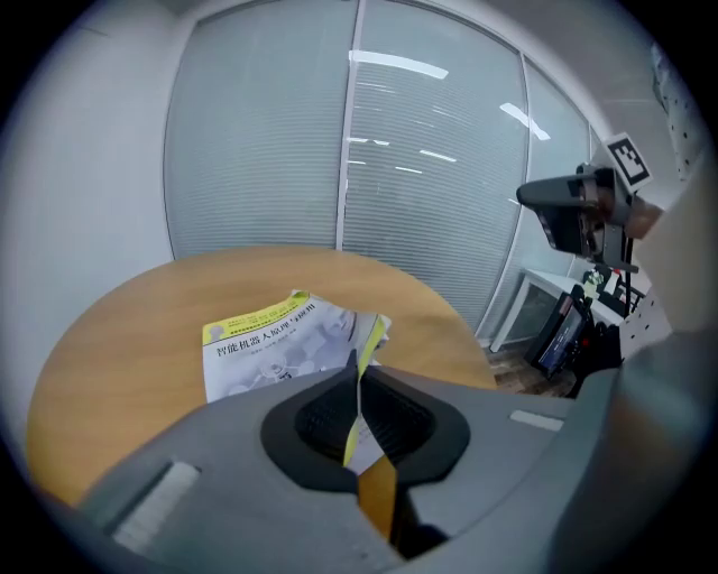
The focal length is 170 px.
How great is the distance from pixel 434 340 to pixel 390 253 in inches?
26.20

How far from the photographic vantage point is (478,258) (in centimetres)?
91.8

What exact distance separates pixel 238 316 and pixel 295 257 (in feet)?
1.214

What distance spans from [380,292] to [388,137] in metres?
0.740

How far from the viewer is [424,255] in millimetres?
891

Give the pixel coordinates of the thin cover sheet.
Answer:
(368, 352)

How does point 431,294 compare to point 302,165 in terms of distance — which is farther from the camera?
point 302,165

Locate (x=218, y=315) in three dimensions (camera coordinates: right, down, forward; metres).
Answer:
(-0.252, 0.056, 0.252)

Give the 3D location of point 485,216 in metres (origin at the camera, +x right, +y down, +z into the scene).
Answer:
(0.736, -0.395, 0.809)

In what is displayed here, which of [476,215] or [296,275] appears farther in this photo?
[476,215]

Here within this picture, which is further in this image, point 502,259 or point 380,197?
point 502,259

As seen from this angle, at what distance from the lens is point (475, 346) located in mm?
257

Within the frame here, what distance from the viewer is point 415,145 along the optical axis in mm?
646

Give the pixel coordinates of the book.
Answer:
(276, 343)

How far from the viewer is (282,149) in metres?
0.621

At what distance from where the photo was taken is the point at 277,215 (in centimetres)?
75.5

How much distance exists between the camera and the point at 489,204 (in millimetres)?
777

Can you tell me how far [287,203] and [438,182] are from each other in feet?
2.457

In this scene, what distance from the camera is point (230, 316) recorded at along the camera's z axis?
0.252 meters
